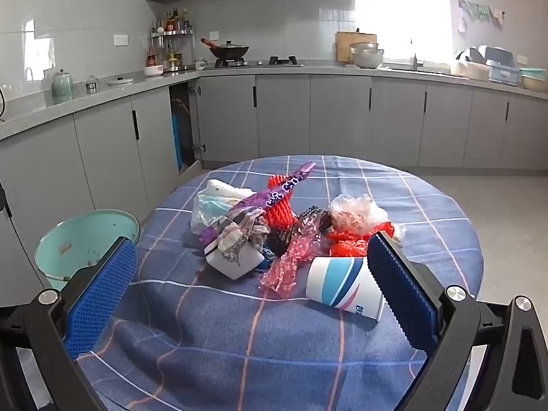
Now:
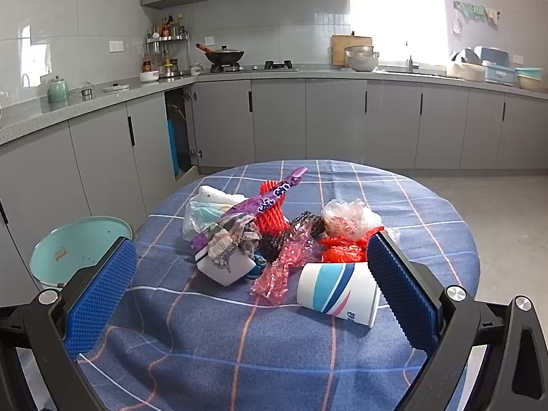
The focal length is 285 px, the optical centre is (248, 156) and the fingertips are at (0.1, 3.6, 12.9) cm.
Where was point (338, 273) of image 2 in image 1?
[347, 267]
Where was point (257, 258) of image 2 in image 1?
[265, 252]
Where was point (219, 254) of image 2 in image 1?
[229, 247]
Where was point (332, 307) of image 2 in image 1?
[341, 300]
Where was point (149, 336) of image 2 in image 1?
[157, 329]
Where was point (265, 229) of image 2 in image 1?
[273, 223]
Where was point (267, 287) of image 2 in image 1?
[276, 280]
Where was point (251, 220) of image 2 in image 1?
[260, 214]
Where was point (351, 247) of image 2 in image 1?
[359, 242]
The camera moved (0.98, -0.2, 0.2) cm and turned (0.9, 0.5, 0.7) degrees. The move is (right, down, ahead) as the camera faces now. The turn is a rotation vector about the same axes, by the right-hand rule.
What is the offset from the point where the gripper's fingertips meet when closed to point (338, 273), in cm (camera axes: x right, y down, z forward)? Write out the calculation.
Match in image 1: (347, 267)
Lens distortion: too large to triangulate
Depth ≈ 26.5 cm
Right of the camera ≈ 9.3 cm
Down from the camera ≈ 12.0 cm
Offset = (right, down, depth) − fingertips = (9.3, 12.0, 26.5) − (0.1, 3.6, 12.9) = (9.2, 8.4, 13.6) cm
If I closed now, would that point be between the fingertips? no
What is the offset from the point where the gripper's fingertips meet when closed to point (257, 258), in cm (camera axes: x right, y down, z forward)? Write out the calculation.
Match in image 1: (265, 252)
Lens distortion: small
With the camera's turn undone = (265, 252) rotated by (-0.9, -0.5, -0.7) degrees = (264, 257)
Disparity in x = 264 − 257 = 7 px, too small to triangulate
Depth ≈ 36.6 cm
Right of the camera ≈ 1.2 cm
Down from the camera ≈ 13.7 cm
Offset = (right, down, depth) − fingertips = (1.2, 13.7, 36.6) − (0.1, 3.6, 12.9) = (1.1, 10.1, 23.7) cm
If I closed now, would that point be between the fingertips? no
